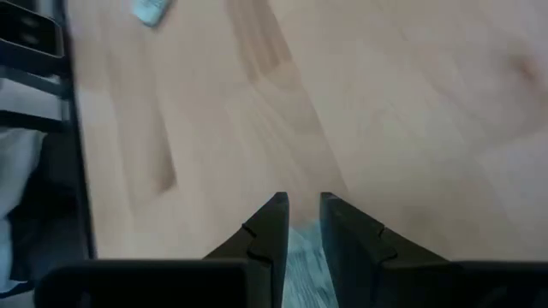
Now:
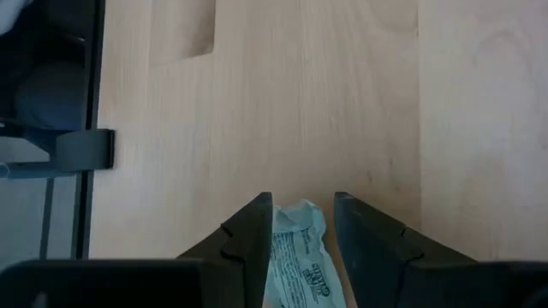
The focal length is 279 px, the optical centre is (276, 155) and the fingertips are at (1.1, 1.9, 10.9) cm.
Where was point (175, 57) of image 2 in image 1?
[151, 197]
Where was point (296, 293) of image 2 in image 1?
out of view
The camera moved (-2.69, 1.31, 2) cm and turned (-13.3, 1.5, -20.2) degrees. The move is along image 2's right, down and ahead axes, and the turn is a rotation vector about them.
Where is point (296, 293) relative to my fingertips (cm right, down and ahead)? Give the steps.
Match in image 1: out of view, so can't triangulate
Depth ≈ 10.5 cm
Right of the camera = (x − centre x) × depth / focal length = (296 − 276) × 10.5 / 279 = 0.8 cm
Down from the camera = (y − centre y) × depth / focal length = (293 − 155) × 10.5 / 279 = 5.2 cm
From the fingertips = (right, down, depth) − fingertips = (0.8, 5.2, 10.5) − (1.1, 1.9, 10.9) = (-0.3, 3.3, -0.4) cm
Between the fingers? no
